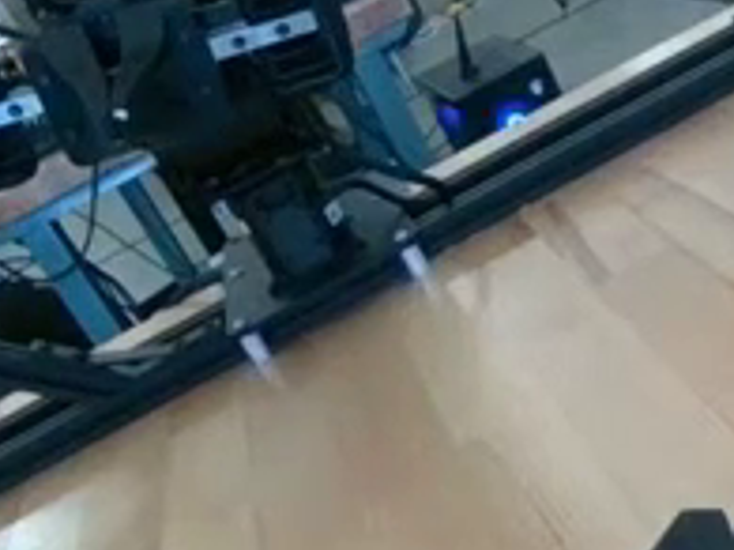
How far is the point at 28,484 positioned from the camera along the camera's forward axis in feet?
2.504

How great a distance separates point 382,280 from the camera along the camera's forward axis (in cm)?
76.0

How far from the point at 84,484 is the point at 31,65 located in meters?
0.253

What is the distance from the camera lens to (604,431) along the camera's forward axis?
1.552 ft

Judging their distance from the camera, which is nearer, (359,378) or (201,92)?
(201,92)

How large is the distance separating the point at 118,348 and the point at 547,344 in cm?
38.5

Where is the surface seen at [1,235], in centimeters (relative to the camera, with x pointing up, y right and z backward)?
(5.6, -54.9, -206.8)

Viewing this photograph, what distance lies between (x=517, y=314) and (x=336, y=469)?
0.123 m

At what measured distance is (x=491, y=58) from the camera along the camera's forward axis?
323.0 centimetres

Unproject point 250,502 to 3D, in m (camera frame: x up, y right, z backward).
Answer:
(-0.106, -0.051, -0.584)

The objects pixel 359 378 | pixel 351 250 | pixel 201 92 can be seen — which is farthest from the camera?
pixel 351 250

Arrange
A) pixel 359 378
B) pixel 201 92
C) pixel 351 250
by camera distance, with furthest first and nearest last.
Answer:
1. pixel 351 250
2. pixel 359 378
3. pixel 201 92

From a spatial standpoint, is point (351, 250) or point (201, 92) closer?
point (201, 92)

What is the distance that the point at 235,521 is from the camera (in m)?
0.573

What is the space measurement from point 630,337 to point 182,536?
22.8 cm

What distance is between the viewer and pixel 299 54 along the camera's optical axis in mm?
592

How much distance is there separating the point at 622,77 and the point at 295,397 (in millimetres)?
331

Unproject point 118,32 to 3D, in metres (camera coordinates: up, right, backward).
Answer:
(0.103, -0.102, -0.569)

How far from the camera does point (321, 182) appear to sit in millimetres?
768

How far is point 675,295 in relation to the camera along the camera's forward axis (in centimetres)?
54.3

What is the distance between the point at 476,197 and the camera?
2.513 feet

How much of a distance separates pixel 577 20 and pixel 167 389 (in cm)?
324.1
